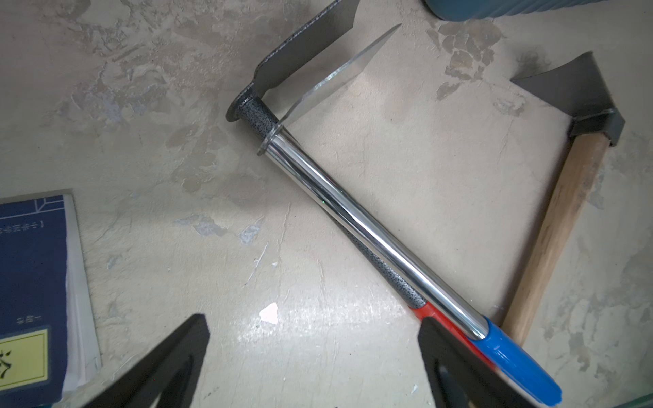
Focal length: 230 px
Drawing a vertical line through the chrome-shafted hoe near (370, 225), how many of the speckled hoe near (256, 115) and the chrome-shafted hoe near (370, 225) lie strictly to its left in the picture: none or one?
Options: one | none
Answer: one
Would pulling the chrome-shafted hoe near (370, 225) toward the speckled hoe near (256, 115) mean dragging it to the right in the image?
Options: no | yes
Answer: no
